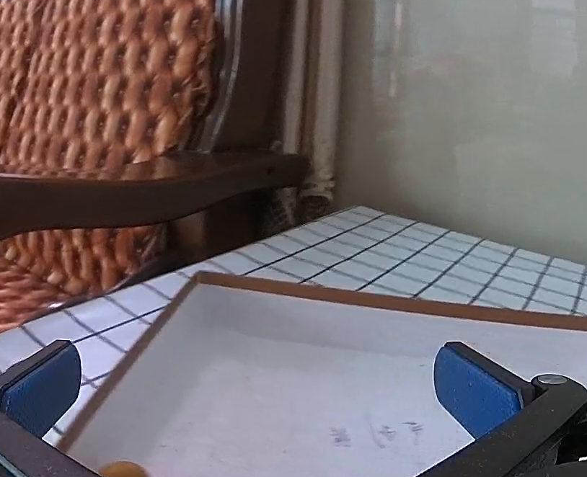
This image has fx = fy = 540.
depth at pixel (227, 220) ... 676 mm
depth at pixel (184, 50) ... 678 mm
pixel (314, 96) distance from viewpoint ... 759 mm
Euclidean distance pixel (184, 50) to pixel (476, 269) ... 459 mm
